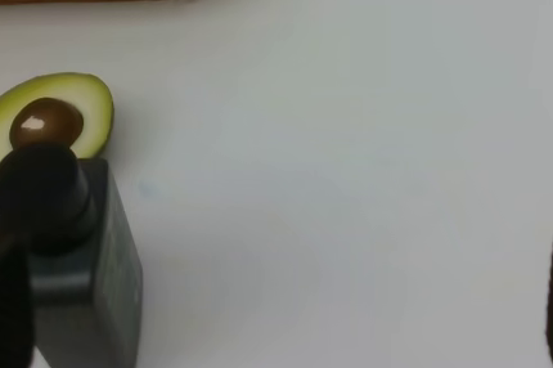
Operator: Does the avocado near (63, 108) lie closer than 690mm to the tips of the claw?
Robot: yes
